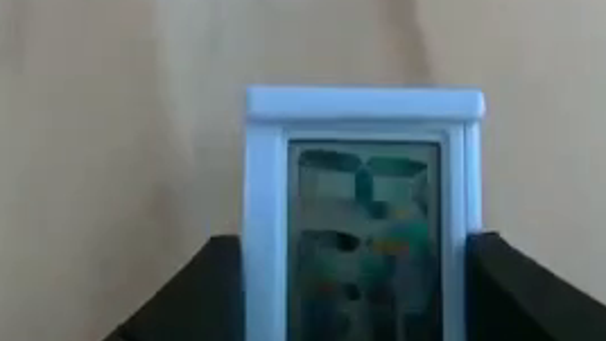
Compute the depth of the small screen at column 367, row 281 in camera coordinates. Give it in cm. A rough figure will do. Estimated at 10 cm.
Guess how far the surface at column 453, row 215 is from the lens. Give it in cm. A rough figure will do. Somewhere near 10 cm.
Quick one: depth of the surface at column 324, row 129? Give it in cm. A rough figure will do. Roughly 11 cm.
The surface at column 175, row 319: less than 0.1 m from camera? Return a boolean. true
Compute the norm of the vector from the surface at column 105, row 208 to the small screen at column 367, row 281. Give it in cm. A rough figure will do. ~5 cm
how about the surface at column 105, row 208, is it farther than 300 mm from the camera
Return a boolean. false
